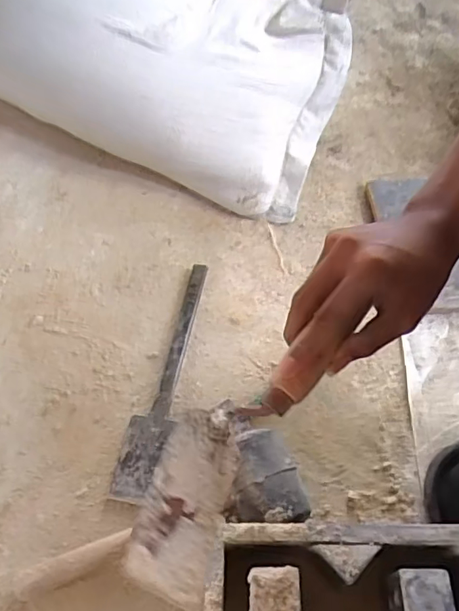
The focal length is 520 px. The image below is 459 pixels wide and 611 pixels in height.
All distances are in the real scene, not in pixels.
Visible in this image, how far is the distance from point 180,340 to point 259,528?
293 millimetres

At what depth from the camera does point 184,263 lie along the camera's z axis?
2.448 ft

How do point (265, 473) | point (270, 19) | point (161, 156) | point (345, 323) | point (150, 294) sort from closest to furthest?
point (345, 323), point (265, 473), point (150, 294), point (161, 156), point (270, 19)

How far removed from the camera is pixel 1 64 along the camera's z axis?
867mm

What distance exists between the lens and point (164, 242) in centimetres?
77.3

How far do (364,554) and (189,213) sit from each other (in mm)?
540

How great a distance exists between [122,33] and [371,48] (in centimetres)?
55.7

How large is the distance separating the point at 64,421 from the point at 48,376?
0.223 feet

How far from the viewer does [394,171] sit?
2.765 feet

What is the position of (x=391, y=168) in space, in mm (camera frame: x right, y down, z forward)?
(270, -229, 849)

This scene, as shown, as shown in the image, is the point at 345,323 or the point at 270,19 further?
the point at 270,19

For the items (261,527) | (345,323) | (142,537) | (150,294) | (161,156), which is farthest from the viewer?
(161,156)

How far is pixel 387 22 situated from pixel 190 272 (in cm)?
81.6

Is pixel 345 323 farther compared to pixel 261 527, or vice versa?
pixel 261 527

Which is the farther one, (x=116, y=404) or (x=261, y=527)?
(x=116, y=404)

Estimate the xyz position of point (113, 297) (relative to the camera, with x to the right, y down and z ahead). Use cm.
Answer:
(-16.0, -1.1, 72.0)

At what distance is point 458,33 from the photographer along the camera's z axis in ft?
3.643

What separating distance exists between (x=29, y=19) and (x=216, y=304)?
0.537 metres

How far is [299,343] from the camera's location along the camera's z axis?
34.5cm

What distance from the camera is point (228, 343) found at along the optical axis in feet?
2.202

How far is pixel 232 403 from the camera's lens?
2.032ft

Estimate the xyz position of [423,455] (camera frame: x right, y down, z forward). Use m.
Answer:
(0.224, 0.173, 0.593)

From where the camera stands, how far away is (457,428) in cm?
60.7
